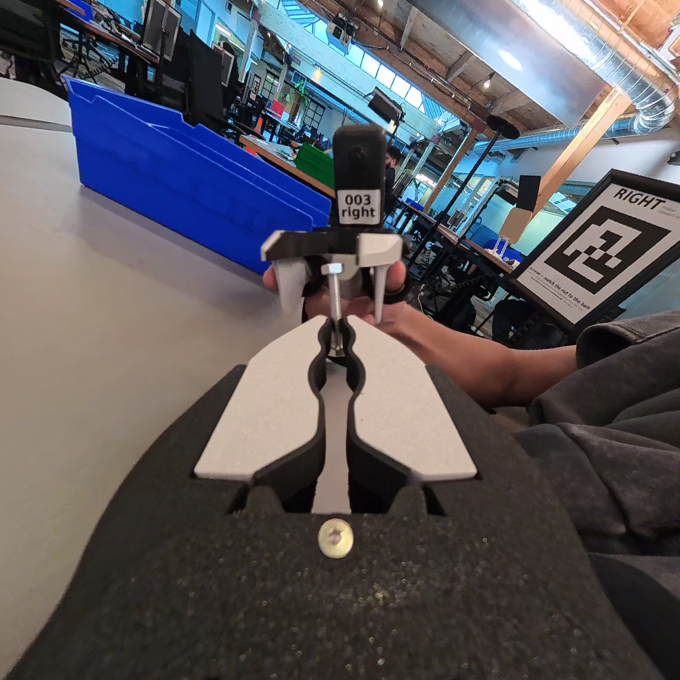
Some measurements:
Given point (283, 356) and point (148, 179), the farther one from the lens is point (148, 179).
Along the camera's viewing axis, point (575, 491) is 0.215 m out.
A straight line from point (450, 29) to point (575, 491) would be 4.698 m long.
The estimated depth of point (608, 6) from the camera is 2.825 m.
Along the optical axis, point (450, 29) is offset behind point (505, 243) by 0.861 m.
